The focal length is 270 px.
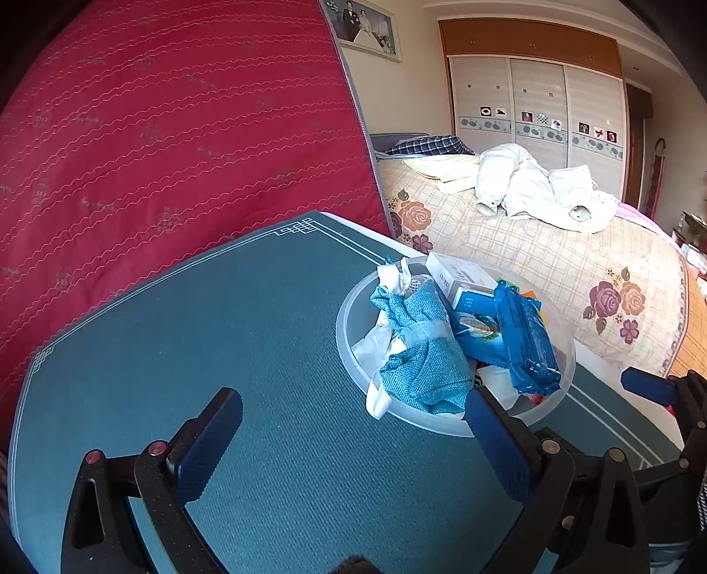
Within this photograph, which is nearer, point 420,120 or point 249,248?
point 249,248

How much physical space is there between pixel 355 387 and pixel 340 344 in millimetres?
39

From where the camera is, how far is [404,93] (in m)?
1.951

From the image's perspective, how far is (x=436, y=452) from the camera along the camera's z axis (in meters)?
0.172

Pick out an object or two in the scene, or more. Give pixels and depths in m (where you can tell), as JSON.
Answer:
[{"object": "wardrobe", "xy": [539, 101]}, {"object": "teal cloth pouch", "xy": [420, 353], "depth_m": 0.156}, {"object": "red upright mattress", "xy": [177, 132], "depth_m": 0.439}, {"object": "blue snack packet", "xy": [526, 345], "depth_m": 0.161}]

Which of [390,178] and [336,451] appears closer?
[336,451]

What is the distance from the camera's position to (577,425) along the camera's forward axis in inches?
6.34

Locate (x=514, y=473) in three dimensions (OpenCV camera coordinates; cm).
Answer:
(4.9, 5.0, 6.2)

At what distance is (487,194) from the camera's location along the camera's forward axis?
2.768 ft

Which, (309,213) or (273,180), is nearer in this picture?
(309,213)

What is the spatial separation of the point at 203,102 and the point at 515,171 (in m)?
1.079

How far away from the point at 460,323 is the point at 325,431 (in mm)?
133

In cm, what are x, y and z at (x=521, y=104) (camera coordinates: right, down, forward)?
(194.4, -242.0, 204.1)

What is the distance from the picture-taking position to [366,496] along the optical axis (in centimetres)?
15.2

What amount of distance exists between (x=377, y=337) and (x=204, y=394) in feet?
0.566

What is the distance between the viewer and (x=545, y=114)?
1.923m

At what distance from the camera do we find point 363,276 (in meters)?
0.357

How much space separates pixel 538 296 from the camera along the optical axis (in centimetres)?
25.0
